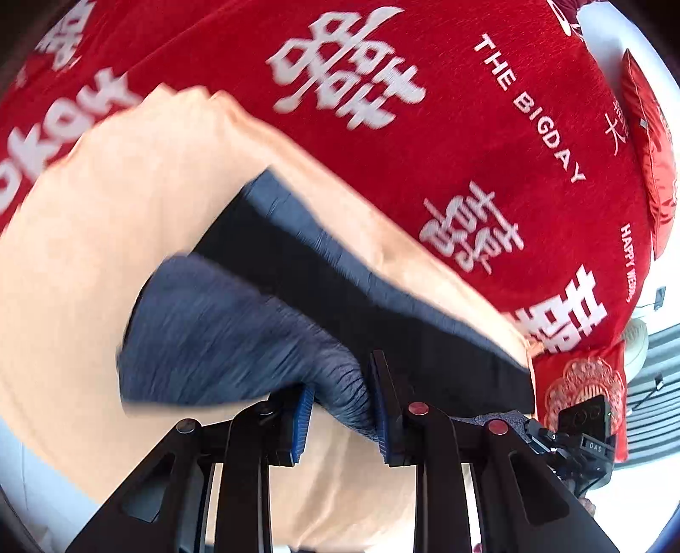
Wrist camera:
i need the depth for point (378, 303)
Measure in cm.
36.6
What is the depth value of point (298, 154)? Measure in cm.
36.6
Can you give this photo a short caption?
Robot gripper handling dark fabric on a bed
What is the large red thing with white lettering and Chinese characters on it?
It is a red blanket or bedspread with a wedding design.
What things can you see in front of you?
Dark garment, peach cloth, red bedding, cushions, gripper jaws
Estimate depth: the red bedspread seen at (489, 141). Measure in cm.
28.5
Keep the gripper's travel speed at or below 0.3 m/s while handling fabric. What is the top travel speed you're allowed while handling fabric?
0.3 m/s
